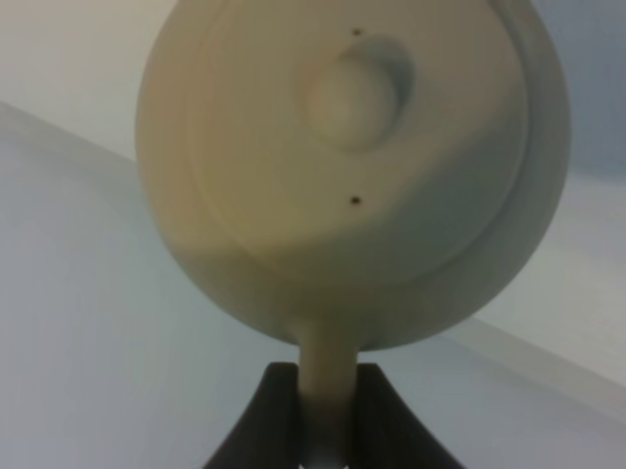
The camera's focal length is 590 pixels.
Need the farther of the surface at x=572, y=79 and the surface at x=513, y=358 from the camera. The surface at x=513, y=358
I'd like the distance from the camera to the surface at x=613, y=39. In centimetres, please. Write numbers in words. Nineteen centimetres
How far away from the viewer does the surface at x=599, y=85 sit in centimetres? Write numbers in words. Twenty centimetres
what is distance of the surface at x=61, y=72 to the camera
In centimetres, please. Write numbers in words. Thirty-eight centimetres
